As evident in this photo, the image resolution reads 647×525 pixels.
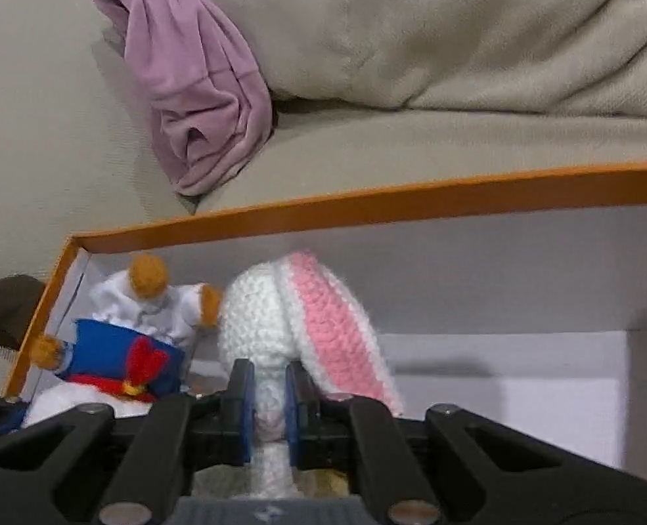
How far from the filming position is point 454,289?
7.40 inches

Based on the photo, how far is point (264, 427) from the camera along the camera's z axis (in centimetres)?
11.2

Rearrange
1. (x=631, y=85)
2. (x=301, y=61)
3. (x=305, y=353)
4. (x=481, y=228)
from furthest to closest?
(x=301, y=61)
(x=631, y=85)
(x=481, y=228)
(x=305, y=353)

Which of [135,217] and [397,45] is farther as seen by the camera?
[135,217]

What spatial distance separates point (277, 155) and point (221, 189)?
61mm

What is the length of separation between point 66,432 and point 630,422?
20.6 centimetres

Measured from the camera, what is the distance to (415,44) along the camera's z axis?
0.291 meters

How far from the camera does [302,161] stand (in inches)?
14.13

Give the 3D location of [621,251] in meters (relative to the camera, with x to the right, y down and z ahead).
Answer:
(0.098, -0.003, 0.140)

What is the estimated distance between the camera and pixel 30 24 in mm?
364

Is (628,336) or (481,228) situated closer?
(481,228)

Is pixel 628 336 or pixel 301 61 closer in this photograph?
pixel 628 336

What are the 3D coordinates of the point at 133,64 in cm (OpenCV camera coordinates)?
(-14.5, -15.4, 34.0)

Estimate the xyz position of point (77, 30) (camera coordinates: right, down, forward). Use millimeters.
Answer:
(-226, -221, 386)

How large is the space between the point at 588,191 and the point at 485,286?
6.6cm

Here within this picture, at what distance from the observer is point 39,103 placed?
35.9cm

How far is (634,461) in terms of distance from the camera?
164 millimetres

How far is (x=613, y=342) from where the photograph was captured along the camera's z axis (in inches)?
7.59

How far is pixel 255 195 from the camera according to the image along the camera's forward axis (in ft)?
1.224

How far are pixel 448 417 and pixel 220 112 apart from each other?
1.082 feet

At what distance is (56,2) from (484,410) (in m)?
0.491

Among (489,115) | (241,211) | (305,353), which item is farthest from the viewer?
(489,115)

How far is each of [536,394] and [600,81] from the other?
0.592 ft
